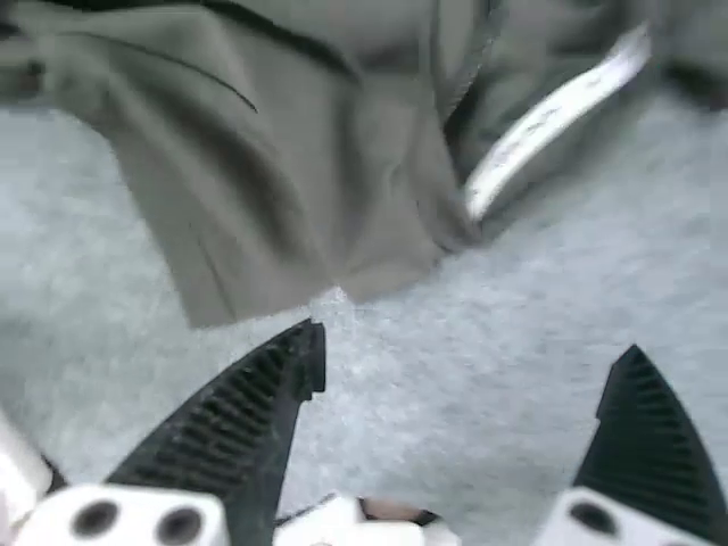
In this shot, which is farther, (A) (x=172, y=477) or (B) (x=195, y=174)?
(B) (x=195, y=174)

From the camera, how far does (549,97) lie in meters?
0.181

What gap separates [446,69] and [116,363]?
0.190 m

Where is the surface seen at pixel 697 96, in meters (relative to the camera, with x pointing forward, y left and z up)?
(0.179, -0.118, 0.059)

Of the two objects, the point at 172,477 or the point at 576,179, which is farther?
the point at 576,179

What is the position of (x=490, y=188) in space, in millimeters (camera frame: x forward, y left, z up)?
(196, -50, 30)

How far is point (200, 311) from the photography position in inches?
8.85

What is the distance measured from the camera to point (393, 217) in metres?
0.202

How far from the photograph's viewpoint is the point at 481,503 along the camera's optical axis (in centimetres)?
26.8

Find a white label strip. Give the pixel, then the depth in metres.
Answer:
(547, 120), 0.184 metres

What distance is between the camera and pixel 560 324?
0.220m

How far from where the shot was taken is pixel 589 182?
193 mm

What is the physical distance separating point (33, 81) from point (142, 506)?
175 mm

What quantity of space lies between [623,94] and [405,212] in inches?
3.37

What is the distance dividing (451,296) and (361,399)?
6.8cm

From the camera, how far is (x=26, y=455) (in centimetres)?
25.3

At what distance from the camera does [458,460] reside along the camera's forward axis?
25.6 cm

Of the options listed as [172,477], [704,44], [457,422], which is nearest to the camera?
[172,477]
